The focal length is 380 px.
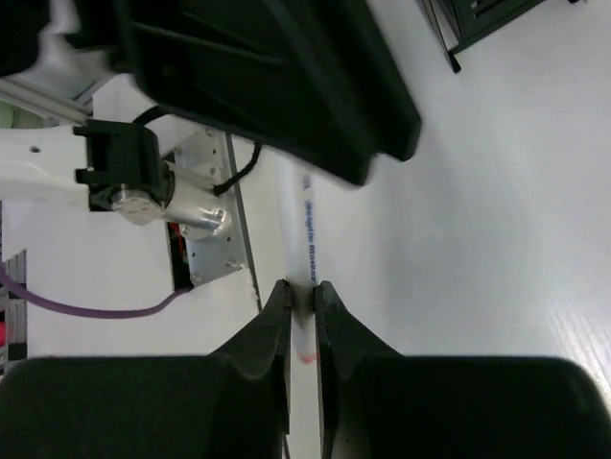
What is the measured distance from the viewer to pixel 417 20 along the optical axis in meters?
0.377

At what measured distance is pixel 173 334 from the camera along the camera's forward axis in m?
0.484

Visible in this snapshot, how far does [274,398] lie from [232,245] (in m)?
0.380

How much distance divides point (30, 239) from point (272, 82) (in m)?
0.810

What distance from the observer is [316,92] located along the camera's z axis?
0.086 m

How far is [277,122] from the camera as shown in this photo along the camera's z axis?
0.328ft

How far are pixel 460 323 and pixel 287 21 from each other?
0.969 ft

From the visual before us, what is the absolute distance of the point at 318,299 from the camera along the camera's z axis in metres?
0.122

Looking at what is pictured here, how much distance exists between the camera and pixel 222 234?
0.460 metres

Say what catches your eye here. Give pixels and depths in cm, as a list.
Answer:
- white marker [307,239]: 13.5 cm

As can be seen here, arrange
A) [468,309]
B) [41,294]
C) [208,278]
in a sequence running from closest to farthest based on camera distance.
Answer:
[468,309] → [208,278] → [41,294]

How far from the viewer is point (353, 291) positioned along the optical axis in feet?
1.208

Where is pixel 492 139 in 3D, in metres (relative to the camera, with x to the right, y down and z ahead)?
(0.162, -0.078, 0.323)

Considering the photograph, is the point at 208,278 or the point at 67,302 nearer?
the point at 208,278

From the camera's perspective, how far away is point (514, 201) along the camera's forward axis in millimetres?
306

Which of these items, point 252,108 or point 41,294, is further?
point 41,294

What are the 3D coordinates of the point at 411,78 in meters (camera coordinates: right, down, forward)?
(0.105, -0.149, 0.371)

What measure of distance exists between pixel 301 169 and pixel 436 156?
0.258m
